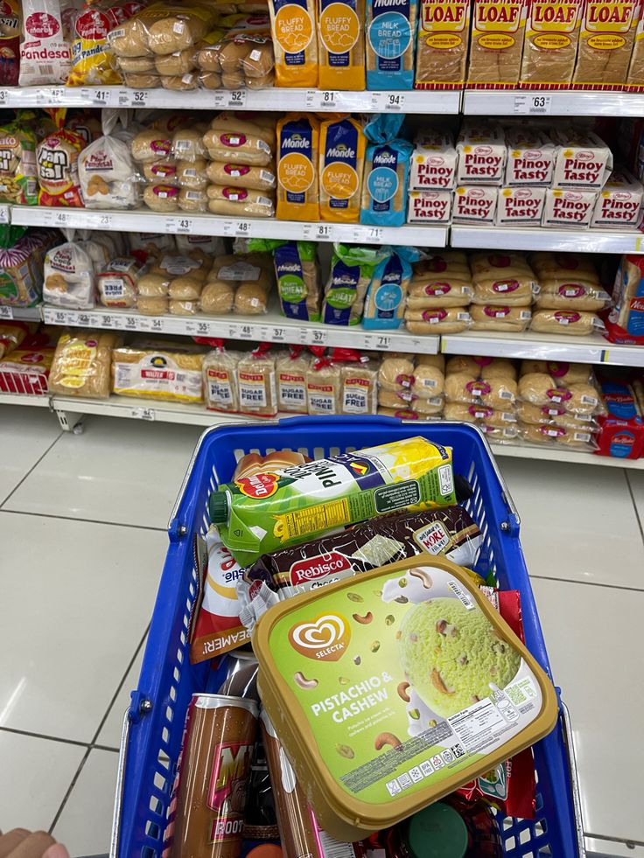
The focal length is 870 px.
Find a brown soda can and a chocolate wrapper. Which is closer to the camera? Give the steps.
Brown soda can: at (213, 777), depth ≈ 62.9 cm
Chocolate wrapper: at (356, 555), depth ≈ 70.7 cm
Depths: 62.9 < 70.7
Closer to the camera: brown soda can
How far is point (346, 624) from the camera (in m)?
0.606
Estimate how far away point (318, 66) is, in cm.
100.7
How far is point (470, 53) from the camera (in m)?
0.969
